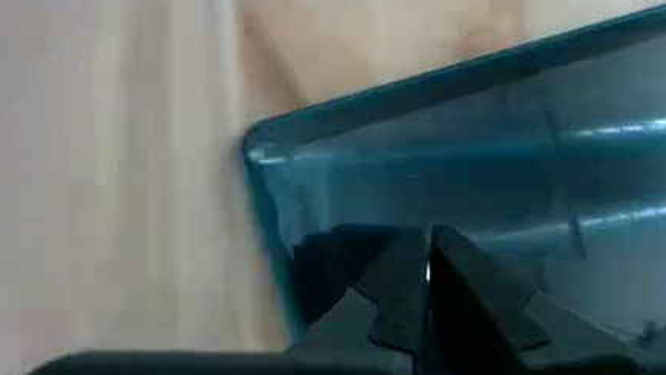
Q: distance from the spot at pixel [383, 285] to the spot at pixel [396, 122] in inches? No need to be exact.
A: 4
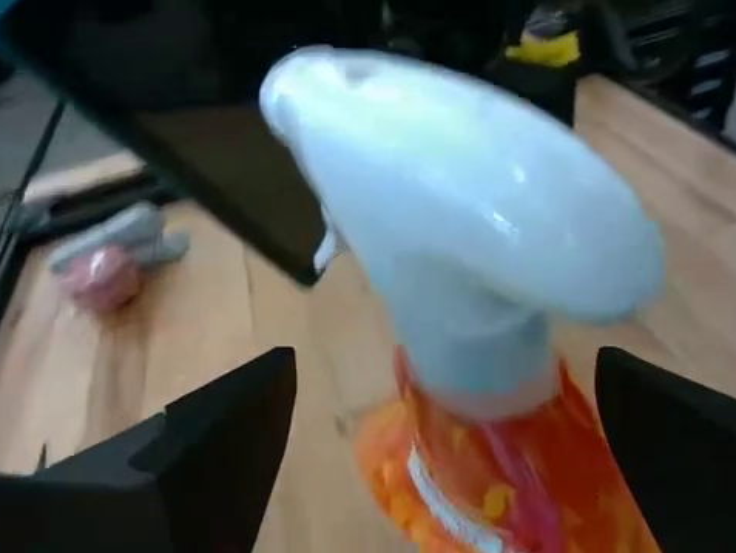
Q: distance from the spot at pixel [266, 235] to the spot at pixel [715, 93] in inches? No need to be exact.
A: 30
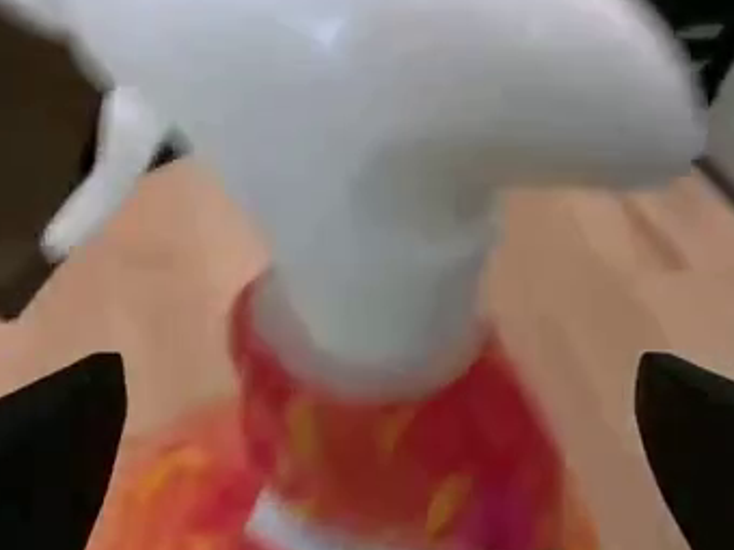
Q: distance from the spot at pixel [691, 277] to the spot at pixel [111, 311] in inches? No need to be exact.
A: 14
